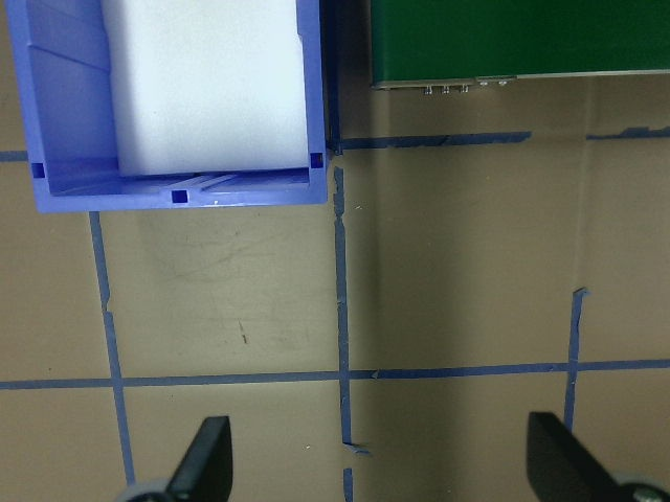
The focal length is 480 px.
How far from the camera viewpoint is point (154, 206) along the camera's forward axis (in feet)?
1.072

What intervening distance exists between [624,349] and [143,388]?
1.661ft

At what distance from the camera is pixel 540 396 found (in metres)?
0.513

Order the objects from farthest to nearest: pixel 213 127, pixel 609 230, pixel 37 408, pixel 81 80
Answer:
pixel 37 408, pixel 609 230, pixel 213 127, pixel 81 80

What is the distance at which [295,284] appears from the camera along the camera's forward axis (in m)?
0.490

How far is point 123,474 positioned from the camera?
0.543m

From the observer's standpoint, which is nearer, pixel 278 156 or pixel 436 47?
pixel 436 47

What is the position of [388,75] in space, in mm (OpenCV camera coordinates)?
(39, -138, 379)

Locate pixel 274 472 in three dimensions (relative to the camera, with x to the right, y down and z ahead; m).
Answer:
(-0.072, 0.246, 0.539)

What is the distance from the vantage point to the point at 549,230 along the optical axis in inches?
18.63

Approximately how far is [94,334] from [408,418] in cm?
34.4

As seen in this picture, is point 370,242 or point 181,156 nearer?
point 181,156

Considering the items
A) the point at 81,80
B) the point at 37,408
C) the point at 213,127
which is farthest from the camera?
the point at 37,408

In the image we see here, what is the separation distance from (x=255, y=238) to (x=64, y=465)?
13.60 inches

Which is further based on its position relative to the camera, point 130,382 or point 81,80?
point 130,382

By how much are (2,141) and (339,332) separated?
376mm

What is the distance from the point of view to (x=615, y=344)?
499 millimetres

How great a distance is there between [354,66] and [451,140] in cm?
11.3

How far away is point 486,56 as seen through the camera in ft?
1.230

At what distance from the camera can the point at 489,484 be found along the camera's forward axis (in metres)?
0.538

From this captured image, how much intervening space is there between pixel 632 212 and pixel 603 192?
36 mm

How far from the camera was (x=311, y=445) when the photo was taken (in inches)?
20.89

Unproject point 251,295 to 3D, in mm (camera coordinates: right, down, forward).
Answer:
(-89, 45, 493)
